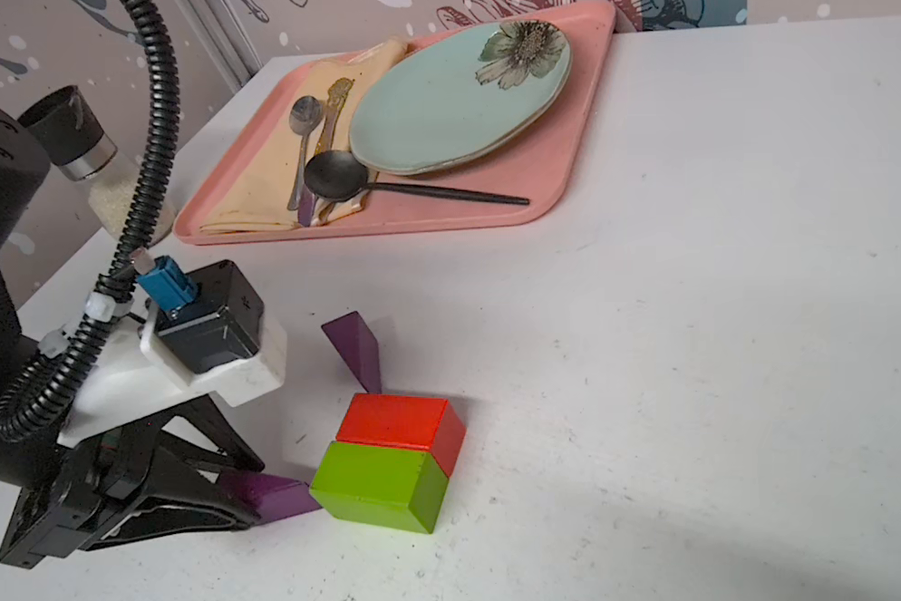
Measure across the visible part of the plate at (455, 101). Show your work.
True size ~ 19.5 cm
Opposite edges: (352, 149), (570, 47)
Apparent size = sqrt((570 - 352)**2 + (149 - 47)**2) = 241 px
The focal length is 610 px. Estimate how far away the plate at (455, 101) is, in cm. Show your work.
Distance from the camera = focal length * true size / apparent size = 610 * 19.5 / 241 = 49.4 cm
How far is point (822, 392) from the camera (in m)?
0.283
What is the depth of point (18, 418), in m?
0.224
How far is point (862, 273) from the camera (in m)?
0.313
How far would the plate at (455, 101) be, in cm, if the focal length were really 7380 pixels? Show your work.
Distance from the camera = focal length * true size / apparent size = 7380 * 19.5 / 241 = 597.1 cm
